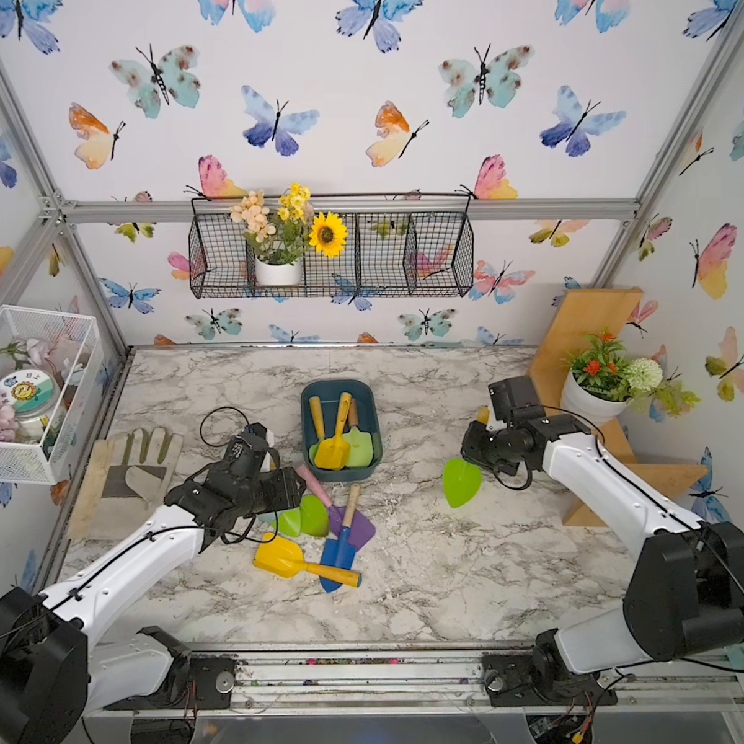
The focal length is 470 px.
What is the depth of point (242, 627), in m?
0.810
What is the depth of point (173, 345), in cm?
126.7
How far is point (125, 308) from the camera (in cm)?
116.8
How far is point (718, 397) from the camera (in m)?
0.783
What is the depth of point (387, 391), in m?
1.153
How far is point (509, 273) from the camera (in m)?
1.105
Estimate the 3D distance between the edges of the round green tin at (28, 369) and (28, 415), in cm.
7.4
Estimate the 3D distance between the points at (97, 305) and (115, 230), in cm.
20.4
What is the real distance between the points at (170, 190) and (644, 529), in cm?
95.8
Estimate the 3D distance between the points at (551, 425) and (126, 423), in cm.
89.1
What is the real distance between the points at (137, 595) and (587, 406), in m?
0.855
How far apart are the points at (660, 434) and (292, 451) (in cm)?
74.7
